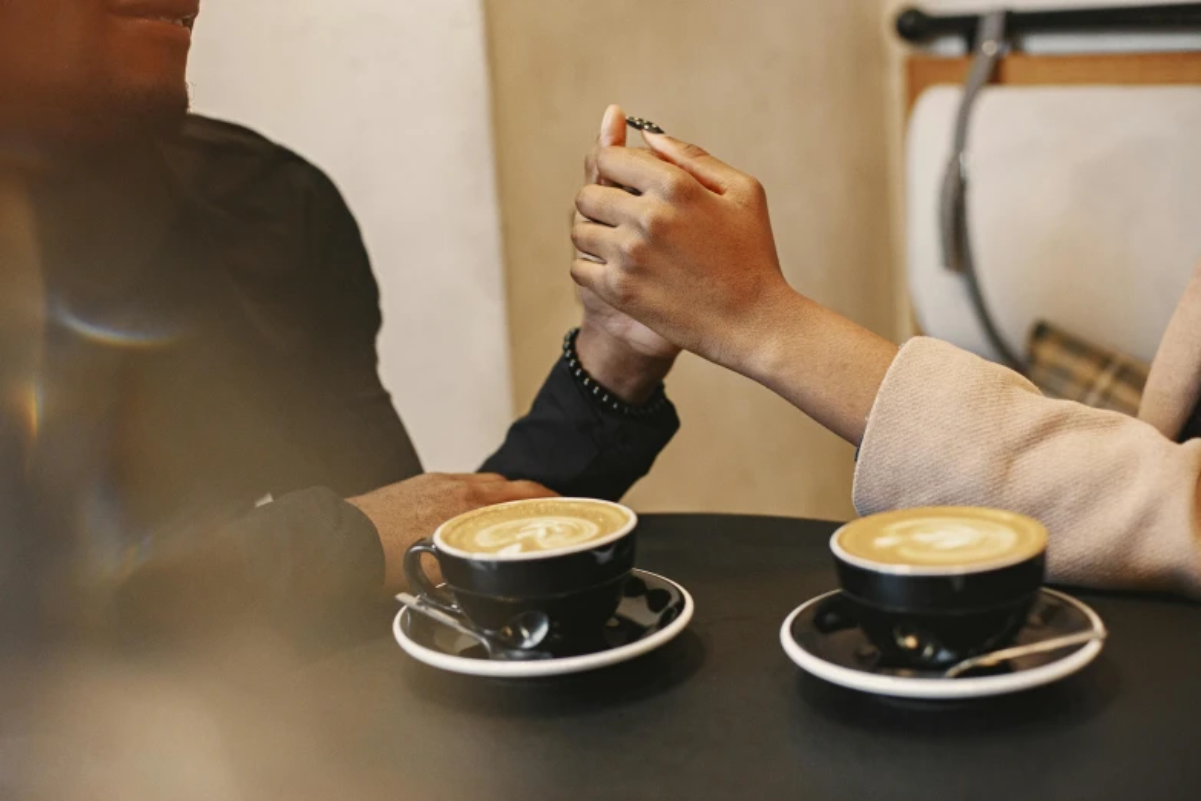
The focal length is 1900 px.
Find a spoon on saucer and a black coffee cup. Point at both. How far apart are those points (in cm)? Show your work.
Spoon on saucer: pixel (1022, 651), depth ≈ 81.0 cm
Black coffee cup: pixel (534, 576), depth ≈ 86.5 cm
Gap across the image ≈ 21.1 cm
Depth gap = 86.5 - 81.0 = 5.5 cm
Total distance = √(gap across the image² + depth gap²) = √(21.1² + 5.5²) = 21.8 cm
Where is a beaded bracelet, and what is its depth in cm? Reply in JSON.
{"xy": [605, 393], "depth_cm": 124.2}
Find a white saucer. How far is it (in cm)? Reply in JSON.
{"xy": [918, 686], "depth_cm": 79.5}
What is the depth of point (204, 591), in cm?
104.1
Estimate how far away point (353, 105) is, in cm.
141.5
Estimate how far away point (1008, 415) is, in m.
0.941
